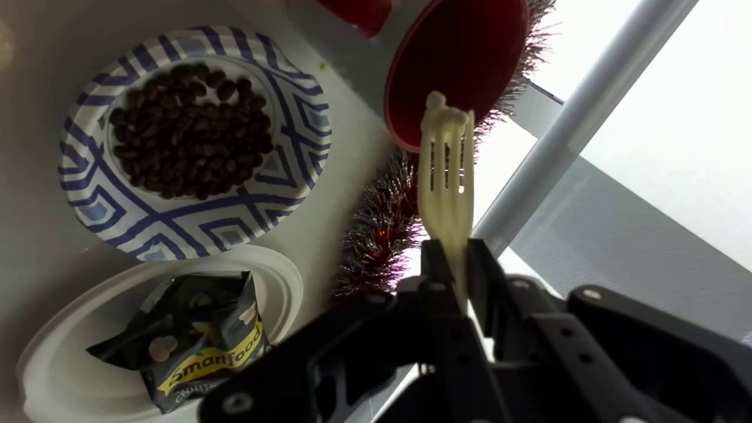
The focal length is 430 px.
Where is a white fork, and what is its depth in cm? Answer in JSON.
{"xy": [445, 194], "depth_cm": 17.3}
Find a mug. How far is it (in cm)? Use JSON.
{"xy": [455, 65], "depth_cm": 23.9}
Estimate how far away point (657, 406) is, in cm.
7.5
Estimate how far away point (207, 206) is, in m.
0.292
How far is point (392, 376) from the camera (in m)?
0.125
